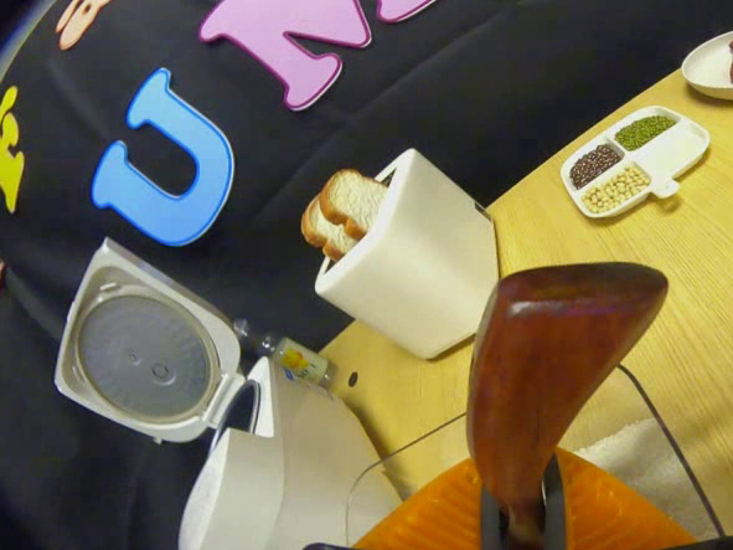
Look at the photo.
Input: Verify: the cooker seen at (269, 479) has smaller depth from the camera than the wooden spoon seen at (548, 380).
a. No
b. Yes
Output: a. No
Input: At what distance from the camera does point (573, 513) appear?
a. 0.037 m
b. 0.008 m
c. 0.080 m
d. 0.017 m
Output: c. 0.080 m
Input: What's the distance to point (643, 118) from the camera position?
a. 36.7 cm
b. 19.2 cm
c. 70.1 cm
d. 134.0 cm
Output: a. 36.7 cm
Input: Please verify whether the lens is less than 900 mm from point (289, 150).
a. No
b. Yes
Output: b. Yes
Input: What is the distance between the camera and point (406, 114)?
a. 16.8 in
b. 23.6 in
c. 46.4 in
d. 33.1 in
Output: b. 23.6 in
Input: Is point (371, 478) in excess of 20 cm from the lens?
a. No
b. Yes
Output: b. Yes
